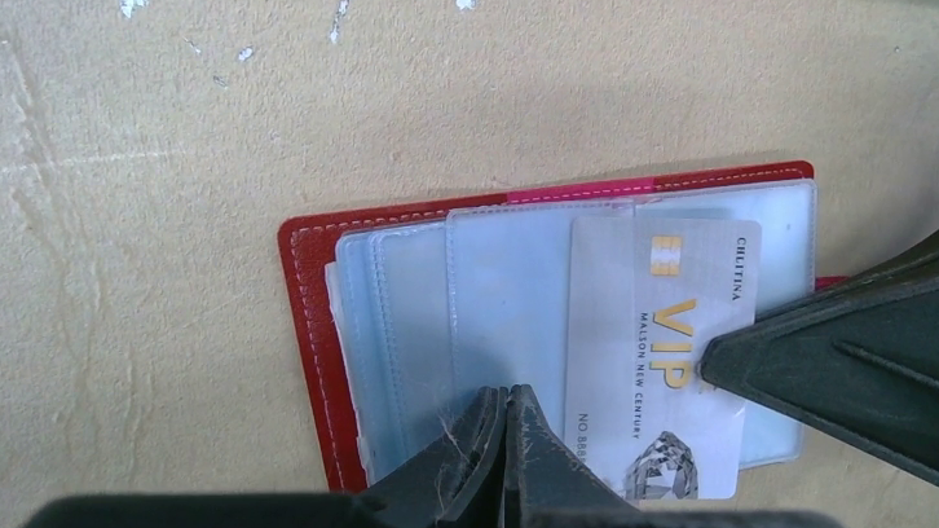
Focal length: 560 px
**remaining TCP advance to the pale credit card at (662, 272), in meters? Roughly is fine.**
0.03 m

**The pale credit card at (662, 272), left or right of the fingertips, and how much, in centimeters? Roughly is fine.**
4 cm right

